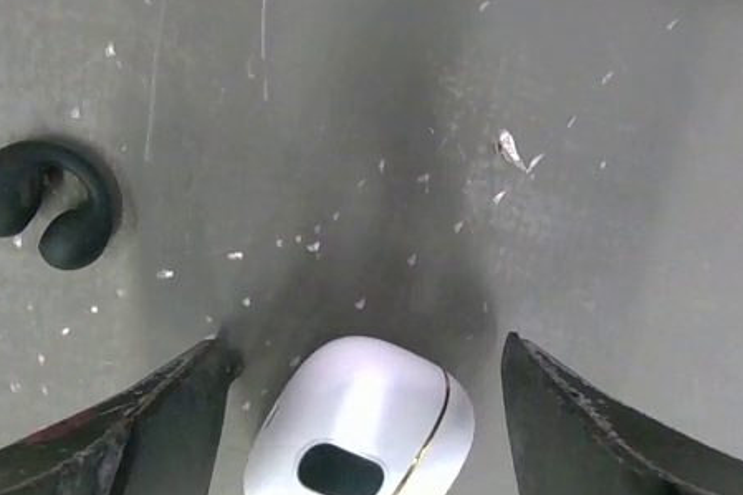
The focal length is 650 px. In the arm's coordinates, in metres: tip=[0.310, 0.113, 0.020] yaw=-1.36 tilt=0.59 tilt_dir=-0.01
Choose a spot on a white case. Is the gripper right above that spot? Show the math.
White case: pixel (359, 446)
Going straight down, the gripper lands at: (364, 353)
Error right in the image ≈ -0.003 m
Error up in the image ≈ -0.015 m
Image right, in the arm's axes = (cos(yaw), sin(yaw)) = (cos(-1.36), sin(-1.36)) = (0.209, -0.978)
Image up, in the arm's axes = (-sin(yaw), cos(yaw)) = (0.978, 0.209)
Move = error right · image right + error up · image up = -0.003 · (0.209, -0.978) + (-0.015) · (0.978, 0.209) = (-0.015, 0.000) m
New position = tip + move = (0.310, 0.113) + (-0.015, 0.000) = (0.295, 0.113) m
Distance to move = √((-0.015)² + 0.000²) = 0.015 m
Lined up (within 0.02 m)? 0.015 < 0.02, so yes
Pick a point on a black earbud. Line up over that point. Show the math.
Black earbud: pixel (4, 192)
Going straight down, the gripper lands at: (364, 353)
Error right in the image ≈ -0.068 m
Error up in the image ≈ 0.040 m
Image right, in the arm's axes = (cos(yaw), sin(yaw)) = (cos(-1.36), sin(-1.36)) = (0.209, -0.978)
Image up, in the arm's axes = (-sin(yaw), cos(yaw)) = (0.978, 0.209)
Move = error right · image right + error up · image up = -0.068 · (0.209, -0.978) + 0.040 · (0.978, 0.209) = (0.025, 0.075) m
New position = tip + move = (0.310, 0.113) + (0.025, 0.075) = (0.335, 0.188) m
Distance to move = √(0.025² + 0.075²) = 0.079 m
Lined up to begin with (within 0.02 m)? 0.079 ≥ 0.02, so no
